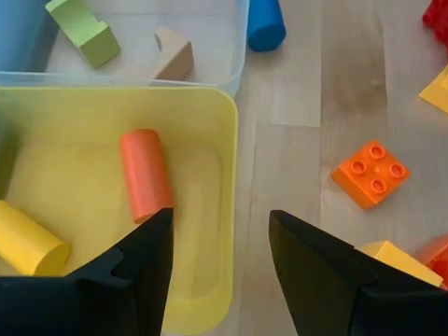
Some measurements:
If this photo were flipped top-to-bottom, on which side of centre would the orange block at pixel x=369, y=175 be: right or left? right
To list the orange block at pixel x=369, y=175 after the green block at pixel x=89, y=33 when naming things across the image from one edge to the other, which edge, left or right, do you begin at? left
